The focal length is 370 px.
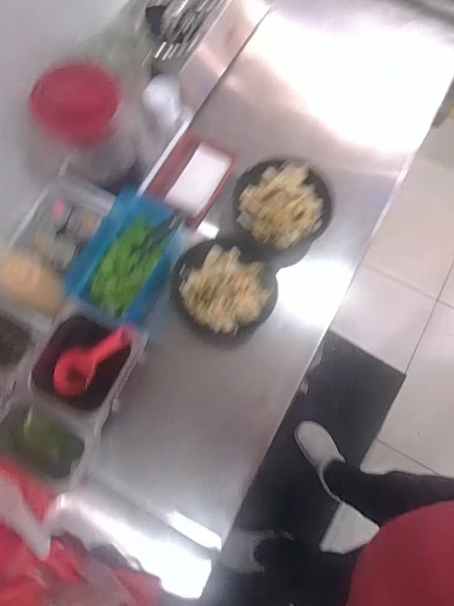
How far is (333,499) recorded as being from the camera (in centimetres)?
126.6

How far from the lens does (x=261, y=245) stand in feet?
2.255

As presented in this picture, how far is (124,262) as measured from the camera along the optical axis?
0.670m

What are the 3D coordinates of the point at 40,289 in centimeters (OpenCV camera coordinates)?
(-29.5, -2.1, 58.9)

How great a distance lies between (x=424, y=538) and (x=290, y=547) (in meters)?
1.051

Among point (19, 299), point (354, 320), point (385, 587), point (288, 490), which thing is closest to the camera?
point (385, 587)

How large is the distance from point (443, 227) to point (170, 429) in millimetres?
1428

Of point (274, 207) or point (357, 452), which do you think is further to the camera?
point (357, 452)

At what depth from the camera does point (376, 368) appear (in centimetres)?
141.7

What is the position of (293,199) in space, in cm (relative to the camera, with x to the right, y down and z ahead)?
(12.1, -18.8, 68.1)

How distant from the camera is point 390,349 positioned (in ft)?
5.063

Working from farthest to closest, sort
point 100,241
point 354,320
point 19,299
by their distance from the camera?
1. point 354,320
2. point 100,241
3. point 19,299

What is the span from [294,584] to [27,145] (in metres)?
1.466

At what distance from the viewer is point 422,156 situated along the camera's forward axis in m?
1.556

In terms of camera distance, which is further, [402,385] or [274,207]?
[402,385]

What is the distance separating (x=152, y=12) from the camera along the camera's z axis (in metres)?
0.671

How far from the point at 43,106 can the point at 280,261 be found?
446 mm

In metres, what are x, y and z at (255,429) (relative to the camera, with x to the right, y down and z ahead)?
(0.050, 0.222, 0.654)

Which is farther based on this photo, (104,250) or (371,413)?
(371,413)

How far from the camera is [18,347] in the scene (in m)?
0.680

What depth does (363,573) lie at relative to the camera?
1.454ft

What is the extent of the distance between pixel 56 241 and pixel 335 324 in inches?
46.68

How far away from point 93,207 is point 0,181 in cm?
15.5
